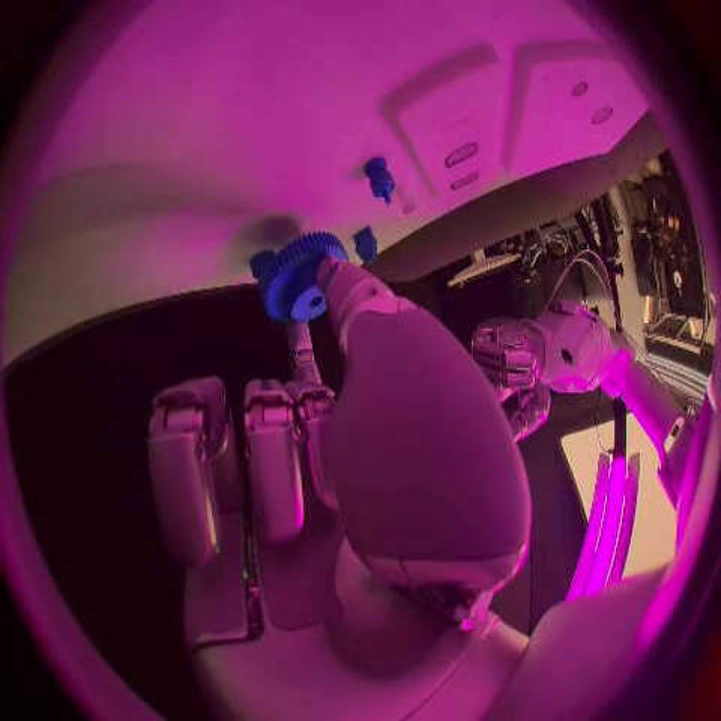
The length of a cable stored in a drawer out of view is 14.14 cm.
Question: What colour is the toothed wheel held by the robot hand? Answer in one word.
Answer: Blue

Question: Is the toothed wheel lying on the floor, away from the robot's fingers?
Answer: No, the toothed wheel is held between the robot's fingers.

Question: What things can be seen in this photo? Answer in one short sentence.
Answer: There is a robot hand holding a gear, some small parts on a pale surface, another robot hand and arm, and some equipment in the background.

Question: Depth to the small blue peg at pixel (365, 245), please.
Answer: 6.9 inches

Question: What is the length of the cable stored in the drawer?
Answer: The cable in the drawer is 14.14 cm long.

